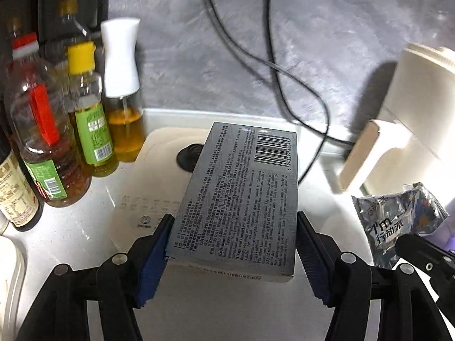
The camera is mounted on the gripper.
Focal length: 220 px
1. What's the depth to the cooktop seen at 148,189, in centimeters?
Estimated at 23.6 cm.
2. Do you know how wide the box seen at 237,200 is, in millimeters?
roughly 61 mm
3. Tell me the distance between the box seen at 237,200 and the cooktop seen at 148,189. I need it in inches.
About 6.3 in, straight-line.
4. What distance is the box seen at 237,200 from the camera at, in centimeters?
That's 11.3 cm.
